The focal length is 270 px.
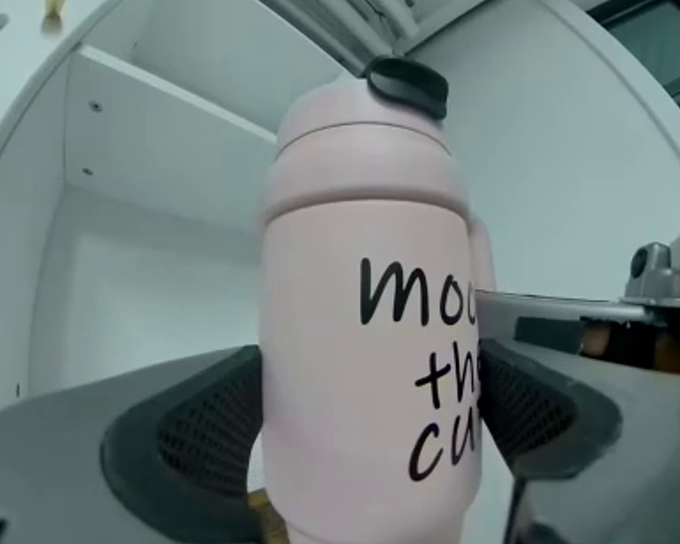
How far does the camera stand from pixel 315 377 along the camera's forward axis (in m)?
0.071

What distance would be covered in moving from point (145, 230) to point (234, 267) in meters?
0.155

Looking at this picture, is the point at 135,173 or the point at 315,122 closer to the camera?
the point at 315,122

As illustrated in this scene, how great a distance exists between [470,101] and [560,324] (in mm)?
1127

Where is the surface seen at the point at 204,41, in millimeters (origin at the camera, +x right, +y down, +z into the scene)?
(-267, -408, 355)

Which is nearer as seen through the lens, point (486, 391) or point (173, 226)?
point (486, 391)

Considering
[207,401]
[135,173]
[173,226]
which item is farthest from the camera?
[173,226]

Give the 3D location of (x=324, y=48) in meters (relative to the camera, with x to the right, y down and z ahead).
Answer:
(-0.091, -0.967, 0.917)

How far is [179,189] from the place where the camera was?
331 mm

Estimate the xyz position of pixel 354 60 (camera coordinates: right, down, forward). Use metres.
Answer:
(0.047, -0.936, 0.959)

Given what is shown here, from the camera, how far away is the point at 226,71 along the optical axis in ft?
1.396

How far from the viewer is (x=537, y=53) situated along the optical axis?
0.648 m

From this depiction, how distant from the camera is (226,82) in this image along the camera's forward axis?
0.450 metres

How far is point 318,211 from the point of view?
0.239 ft

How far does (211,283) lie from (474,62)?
4.187ft

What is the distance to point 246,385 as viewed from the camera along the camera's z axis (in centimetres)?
7.8

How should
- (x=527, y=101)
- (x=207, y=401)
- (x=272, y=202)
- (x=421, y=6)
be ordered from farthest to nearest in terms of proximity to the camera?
(x=421, y=6)
(x=527, y=101)
(x=272, y=202)
(x=207, y=401)

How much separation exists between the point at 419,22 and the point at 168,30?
120.4 centimetres

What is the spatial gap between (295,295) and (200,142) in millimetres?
268

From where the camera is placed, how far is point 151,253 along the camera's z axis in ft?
1.186

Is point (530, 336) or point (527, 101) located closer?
point (530, 336)

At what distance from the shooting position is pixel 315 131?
0.077 m

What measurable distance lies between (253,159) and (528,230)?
807 mm
